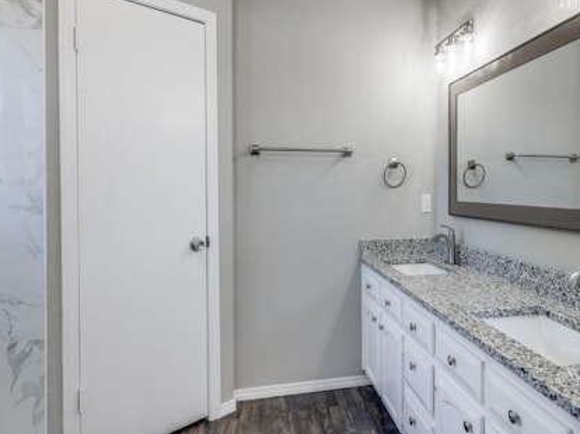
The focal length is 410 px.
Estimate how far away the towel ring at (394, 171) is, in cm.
255.7
